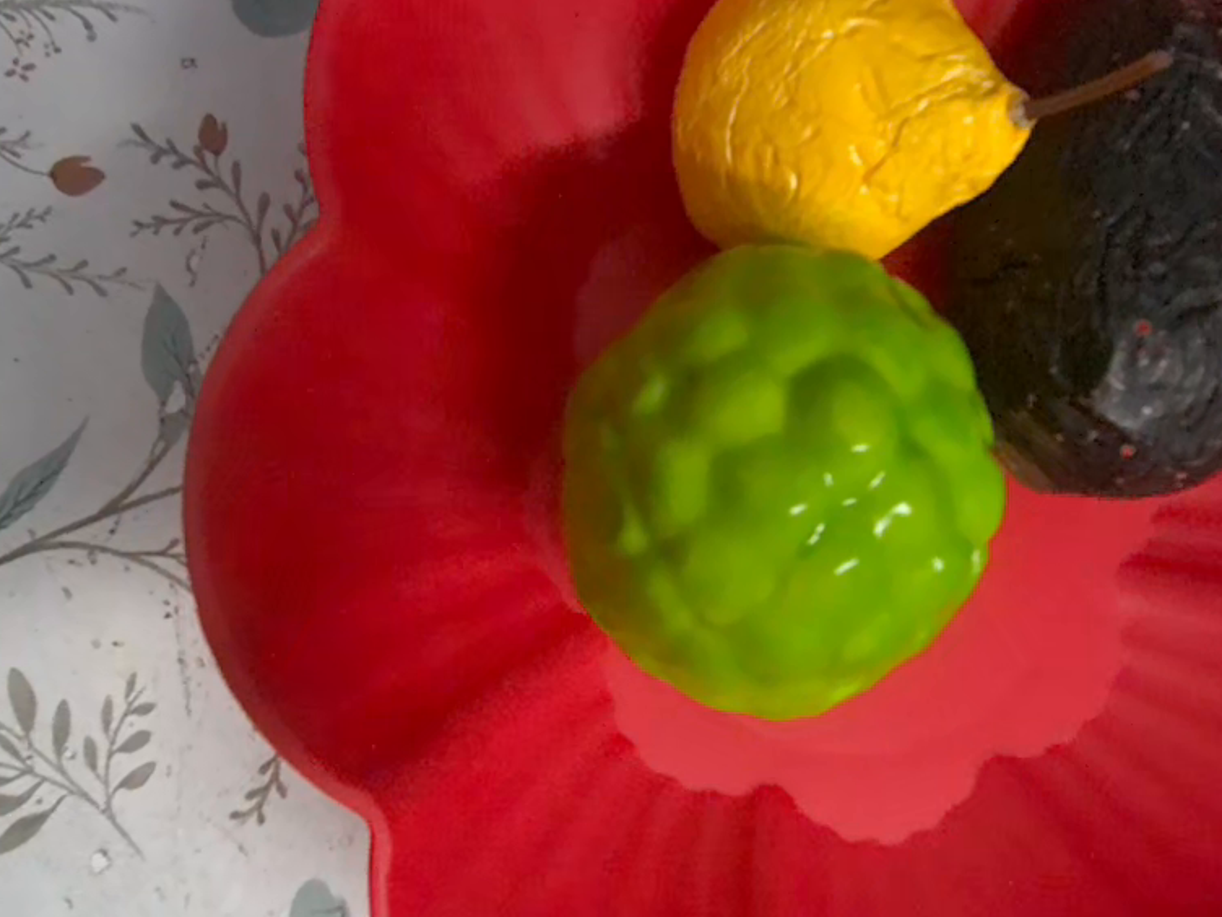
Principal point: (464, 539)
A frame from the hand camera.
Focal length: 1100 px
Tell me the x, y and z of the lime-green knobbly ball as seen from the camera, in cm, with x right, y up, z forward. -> (4.4, 1.7, 15.6)
